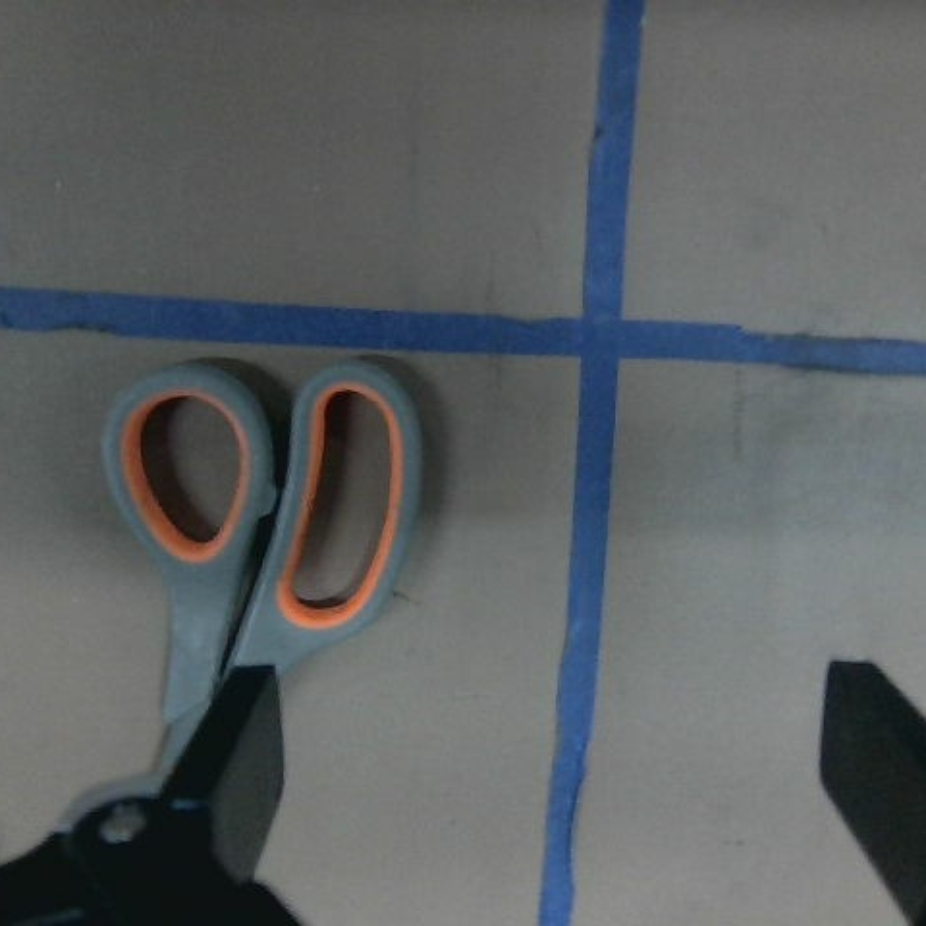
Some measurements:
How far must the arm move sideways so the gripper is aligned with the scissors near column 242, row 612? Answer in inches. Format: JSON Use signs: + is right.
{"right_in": -3.0}
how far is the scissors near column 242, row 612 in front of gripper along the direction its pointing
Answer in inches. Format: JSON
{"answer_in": 2.6}
